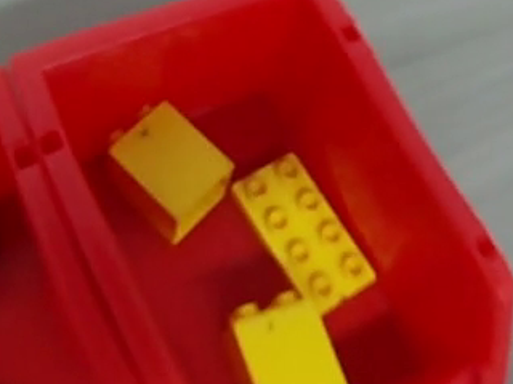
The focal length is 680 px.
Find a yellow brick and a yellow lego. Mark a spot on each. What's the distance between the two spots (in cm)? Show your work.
Yellow brick: at (284, 344), depth ≈ 22.9 cm
Yellow lego: at (177, 168), depth ≈ 24.3 cm
Offset in the image plane ≈ 7.4 cm
Depth offset = 24.3 - 22.9 = 1.4 cm
Total distance = sqrt(offset in the image plane^2 + depth offset^2) = sqrt(7.4^2 + 1.4^2) = 7.5 cm
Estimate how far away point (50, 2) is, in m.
0.29
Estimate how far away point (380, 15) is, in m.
0.34
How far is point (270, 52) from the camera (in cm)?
27.3
